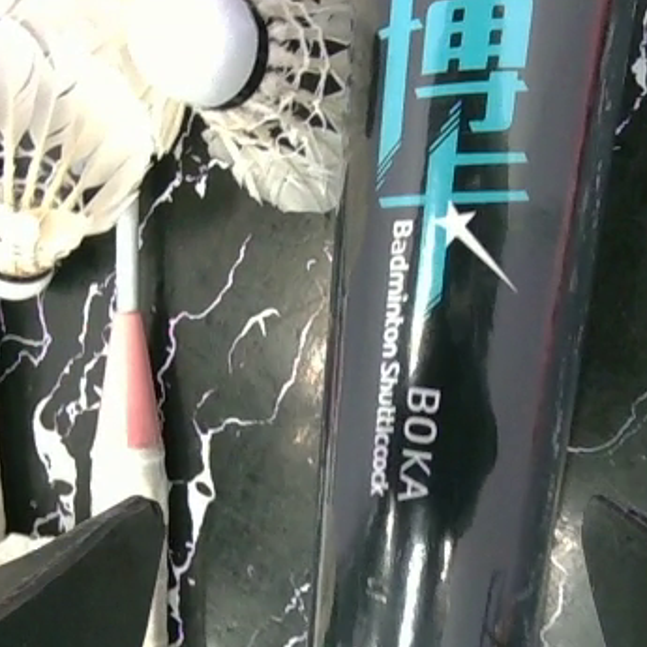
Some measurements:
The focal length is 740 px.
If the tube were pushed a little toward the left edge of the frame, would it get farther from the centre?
no
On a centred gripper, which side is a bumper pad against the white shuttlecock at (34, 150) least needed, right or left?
right
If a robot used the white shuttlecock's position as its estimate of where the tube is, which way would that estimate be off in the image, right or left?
left
